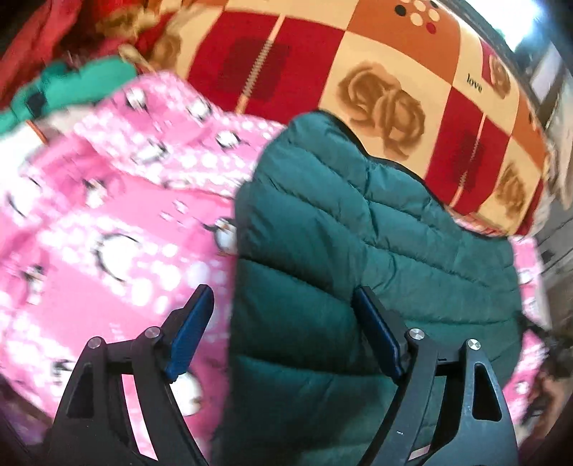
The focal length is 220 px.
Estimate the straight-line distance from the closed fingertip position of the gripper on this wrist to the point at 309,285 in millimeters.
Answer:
28

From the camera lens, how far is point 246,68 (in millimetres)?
329

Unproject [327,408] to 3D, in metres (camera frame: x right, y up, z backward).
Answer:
(0.020, -0.079, -0.077)

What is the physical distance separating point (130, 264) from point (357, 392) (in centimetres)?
19.7

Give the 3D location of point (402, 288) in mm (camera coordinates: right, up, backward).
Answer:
(79, -35, -129)

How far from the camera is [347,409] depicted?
0.262 feet

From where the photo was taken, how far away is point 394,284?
129 mm

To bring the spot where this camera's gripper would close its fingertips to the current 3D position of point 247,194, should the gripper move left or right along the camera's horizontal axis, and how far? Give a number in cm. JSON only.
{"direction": "left", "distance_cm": 2.1}

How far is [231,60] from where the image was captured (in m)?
0.320

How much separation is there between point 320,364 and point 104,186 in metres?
0.291

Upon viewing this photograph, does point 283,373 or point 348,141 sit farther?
point 348,141

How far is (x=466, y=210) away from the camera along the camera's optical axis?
41.9cm

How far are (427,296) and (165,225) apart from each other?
0.237 m

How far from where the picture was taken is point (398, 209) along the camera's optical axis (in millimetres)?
162

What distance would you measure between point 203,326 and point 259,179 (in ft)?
0.295

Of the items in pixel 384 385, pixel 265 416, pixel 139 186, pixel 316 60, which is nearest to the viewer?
pixel 265 416

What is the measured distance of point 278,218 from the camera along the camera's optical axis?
119 mm

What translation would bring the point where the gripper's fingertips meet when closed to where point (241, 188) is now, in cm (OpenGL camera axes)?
(-2.7, 6.5, -0.8)

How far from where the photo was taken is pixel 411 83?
0.313 meters

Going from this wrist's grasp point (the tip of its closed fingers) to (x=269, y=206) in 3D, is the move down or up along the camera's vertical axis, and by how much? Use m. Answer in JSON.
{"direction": "up", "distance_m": 0.051}

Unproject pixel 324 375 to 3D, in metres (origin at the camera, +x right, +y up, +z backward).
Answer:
(0.019, -0.065, -0.087)

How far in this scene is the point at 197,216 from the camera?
8.50 inches

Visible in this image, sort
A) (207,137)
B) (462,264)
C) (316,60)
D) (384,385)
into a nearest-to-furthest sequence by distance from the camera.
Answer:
1. (384,385)
2. (462,264)
3. (207,137)
4. (316,60)

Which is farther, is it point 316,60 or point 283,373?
point 316,60

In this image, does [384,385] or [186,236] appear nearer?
[384,385]

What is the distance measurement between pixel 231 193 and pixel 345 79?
0.317m

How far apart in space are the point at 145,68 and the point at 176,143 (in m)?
0.219
